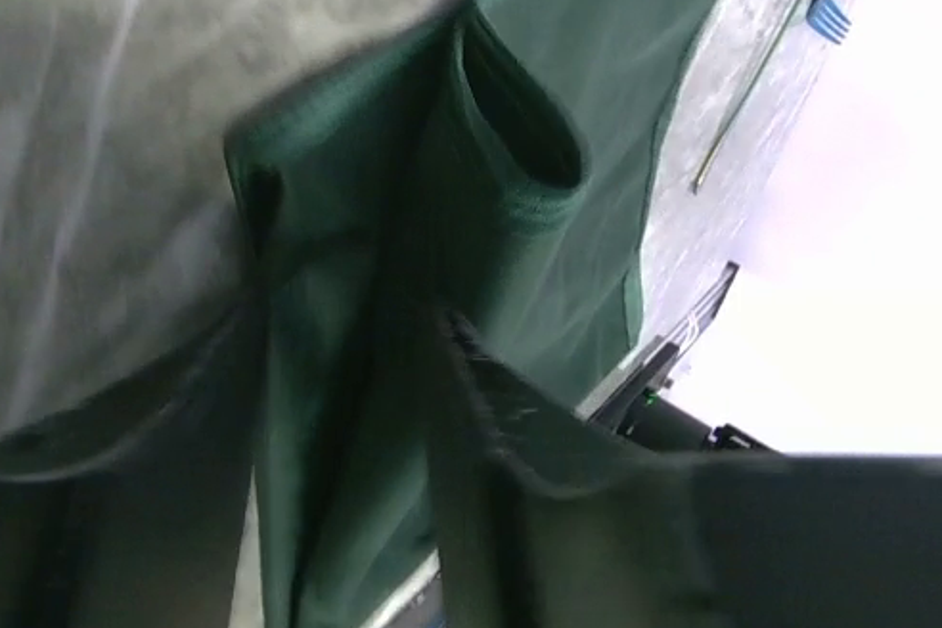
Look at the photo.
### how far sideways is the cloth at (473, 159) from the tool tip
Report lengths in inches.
Just about 1.1 inches right.

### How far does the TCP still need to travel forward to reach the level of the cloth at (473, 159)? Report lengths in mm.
About 28 millimeters.

